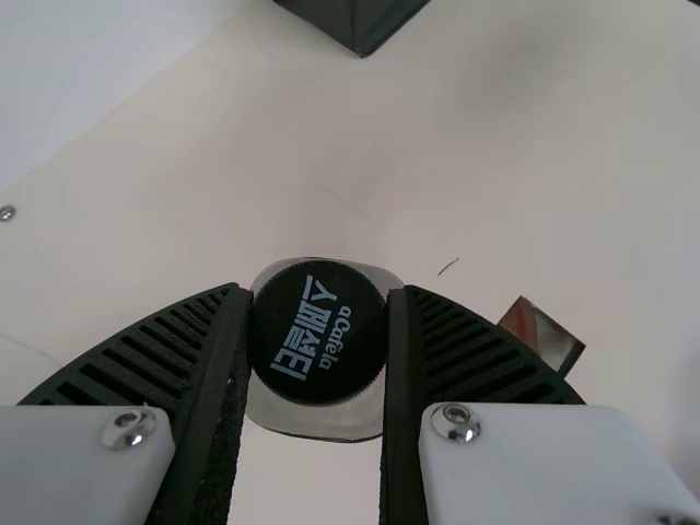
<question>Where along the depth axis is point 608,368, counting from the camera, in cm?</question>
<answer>31.0</answer>
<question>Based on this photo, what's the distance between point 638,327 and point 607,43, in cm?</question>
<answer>28.1</answer>
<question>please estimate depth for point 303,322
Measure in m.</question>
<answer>0.113</answer>
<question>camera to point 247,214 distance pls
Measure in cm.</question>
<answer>34.8</answer>
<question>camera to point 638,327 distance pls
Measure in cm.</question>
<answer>32.0</answer>
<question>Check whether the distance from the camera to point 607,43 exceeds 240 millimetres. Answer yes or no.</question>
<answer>Yes.</answer>
